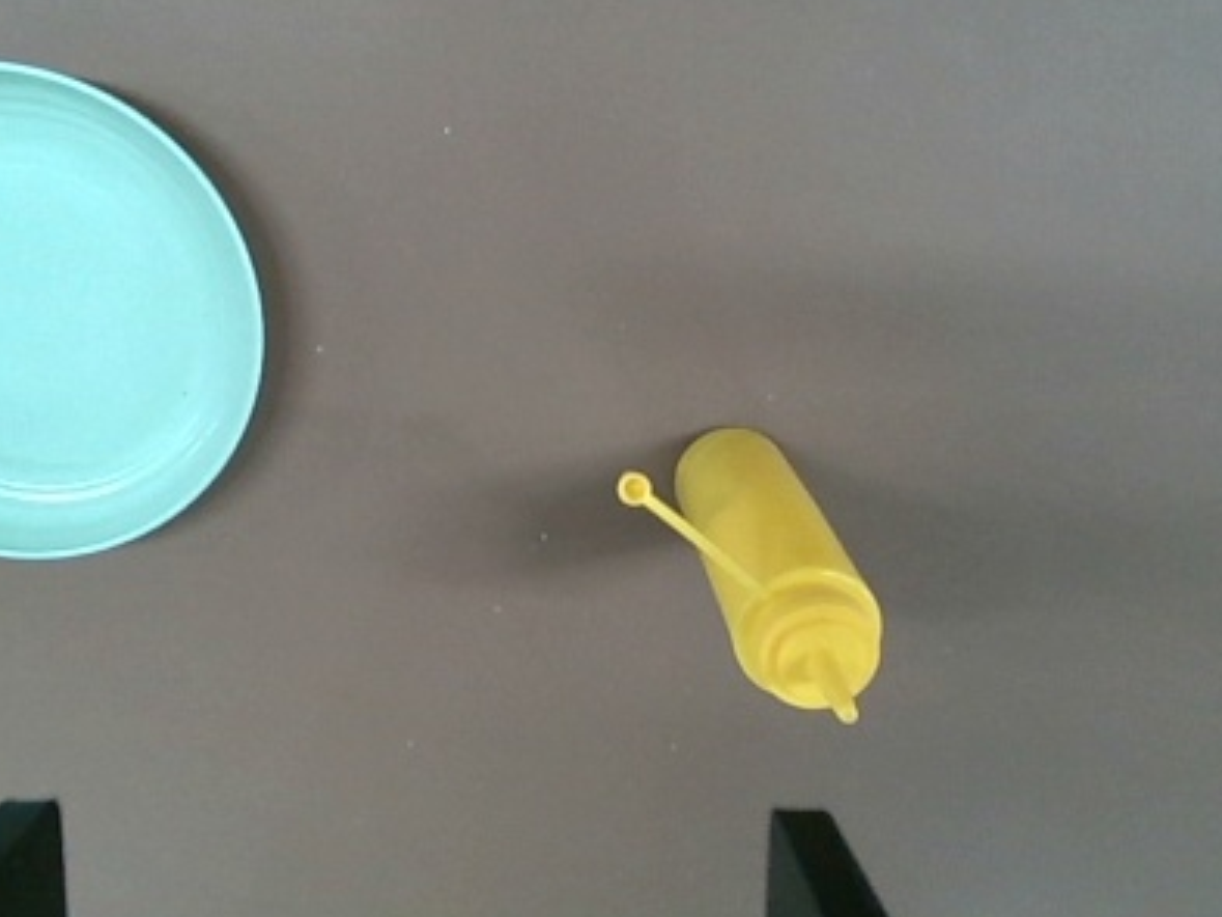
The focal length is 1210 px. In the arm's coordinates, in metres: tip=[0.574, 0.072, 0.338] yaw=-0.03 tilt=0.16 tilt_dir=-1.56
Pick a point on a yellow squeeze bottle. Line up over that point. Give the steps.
Yellow squeeze bottle: pixel (803, 623)
Where the gripper would land: (463, 313)
Offset right in the picture ≈ 0.105 m
Offset up in the picture ≈ -0.068 m
Picture right, in the arm's axes = (cos(yaw), sin(yaw)) = (cos(-0.03), sin(-0.03)) = (1.000, -0.030)
Picture up, in the arm's axes = (-sin(yaw), cos(yaw)) = (0.030, 1.000)
Move = offset right · picture right + offset up · picture up = 0.105 · (1.000, -0.030) + (-0.068) · (0.030, 1.000) = (0.103, -0.071) m
Goal = tip + move = (0.574, 0.072) + (0.103, -0.071) = (0.677, 0.001) m
Distance to move = √(0.103² + (-0.071)²) = 0.125 m
Lined up before the move (within 0.02 m)? 0.125 ≥ 0.02, so no
